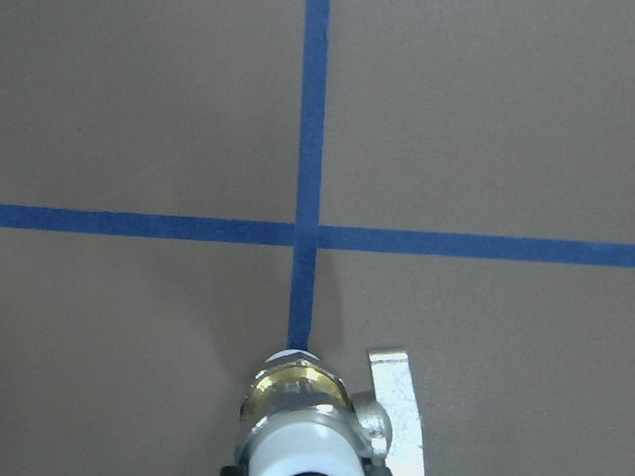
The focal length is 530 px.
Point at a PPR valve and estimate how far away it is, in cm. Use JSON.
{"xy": [307, 430], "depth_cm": 16.0}
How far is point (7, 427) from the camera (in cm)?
23.8
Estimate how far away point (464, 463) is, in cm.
23.8
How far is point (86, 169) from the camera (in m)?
0.23
